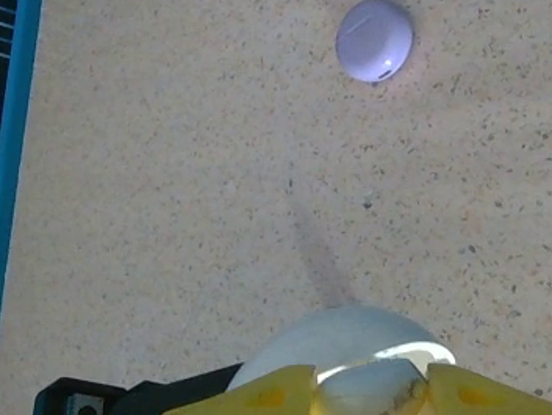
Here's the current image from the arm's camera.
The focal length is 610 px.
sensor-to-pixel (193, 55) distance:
19.4 in
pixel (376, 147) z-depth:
14.0 in
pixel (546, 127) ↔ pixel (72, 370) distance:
17.5 in
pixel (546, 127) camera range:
11.1 in
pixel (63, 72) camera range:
25.3 in
